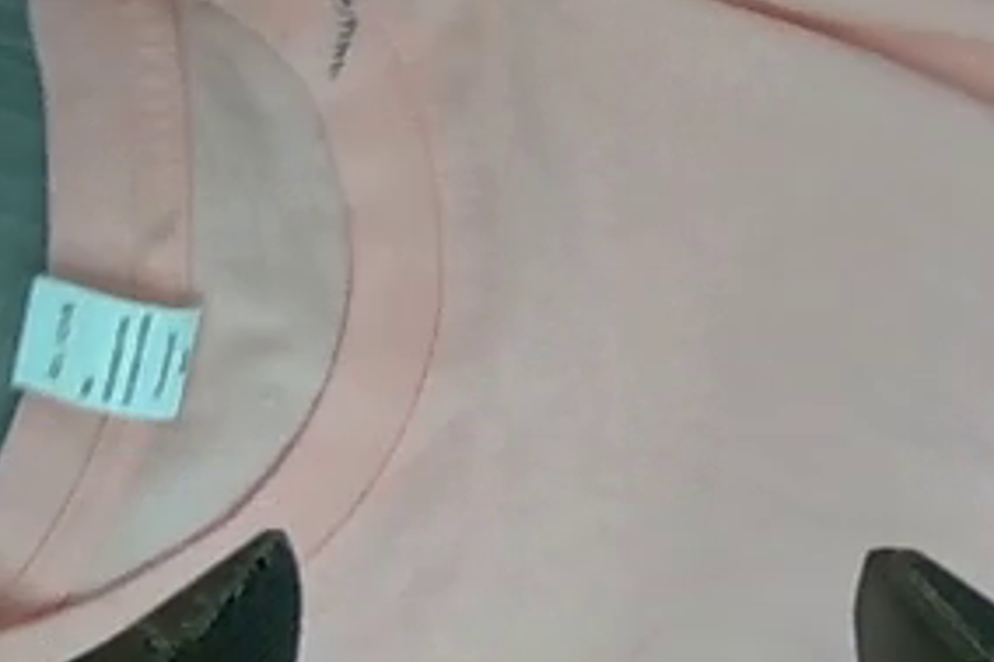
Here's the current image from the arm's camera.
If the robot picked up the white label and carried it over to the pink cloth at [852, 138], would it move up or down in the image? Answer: Up.
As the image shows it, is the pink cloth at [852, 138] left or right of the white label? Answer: Right.
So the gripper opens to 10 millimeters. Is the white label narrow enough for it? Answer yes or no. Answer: No.
